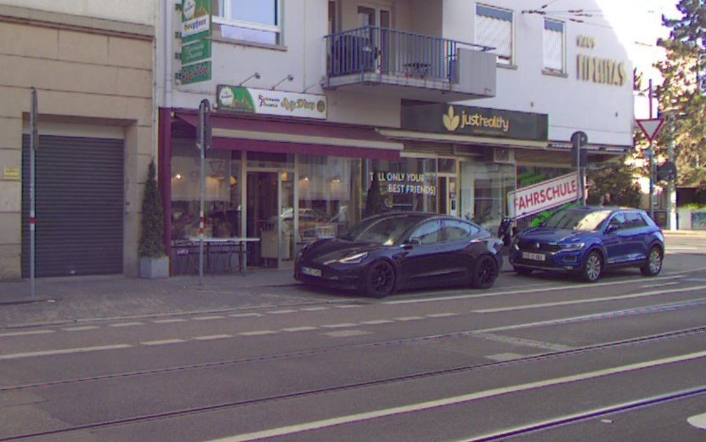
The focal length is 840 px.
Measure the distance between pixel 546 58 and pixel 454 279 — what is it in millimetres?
10482

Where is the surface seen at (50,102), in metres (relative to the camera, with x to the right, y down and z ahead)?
(-5.52, -2.09, 14.61)

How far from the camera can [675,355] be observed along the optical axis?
872 cm

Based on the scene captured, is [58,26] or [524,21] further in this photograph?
[524,21]

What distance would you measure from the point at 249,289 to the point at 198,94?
11.5 feet

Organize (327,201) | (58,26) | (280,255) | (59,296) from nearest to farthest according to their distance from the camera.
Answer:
(59,296) → (58,26) → (280,255) → (327,201)

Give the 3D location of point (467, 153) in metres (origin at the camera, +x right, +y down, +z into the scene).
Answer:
(3.15, -1.86, 24.92)

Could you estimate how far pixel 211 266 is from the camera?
667 inches

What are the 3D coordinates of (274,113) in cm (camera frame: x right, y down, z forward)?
(-175, -229, 1848)

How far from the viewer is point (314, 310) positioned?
12.0 metres

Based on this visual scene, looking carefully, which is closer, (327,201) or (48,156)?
(48,156)

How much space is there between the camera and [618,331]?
10.3 metres

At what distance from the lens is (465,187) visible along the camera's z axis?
25.8 meters

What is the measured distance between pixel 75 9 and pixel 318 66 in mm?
6149

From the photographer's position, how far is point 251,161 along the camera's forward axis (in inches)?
799

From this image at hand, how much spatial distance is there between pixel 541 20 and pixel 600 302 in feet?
45.8

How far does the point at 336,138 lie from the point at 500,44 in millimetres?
7631

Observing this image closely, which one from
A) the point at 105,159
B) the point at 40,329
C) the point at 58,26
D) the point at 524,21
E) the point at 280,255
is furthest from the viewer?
the point at 524,21

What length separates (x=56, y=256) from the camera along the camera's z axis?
15.1 m

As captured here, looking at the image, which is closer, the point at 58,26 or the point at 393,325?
the point at 393,325

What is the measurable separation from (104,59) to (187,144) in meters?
2.95

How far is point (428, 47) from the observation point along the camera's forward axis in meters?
22.3

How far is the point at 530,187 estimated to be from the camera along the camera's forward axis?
2756cm
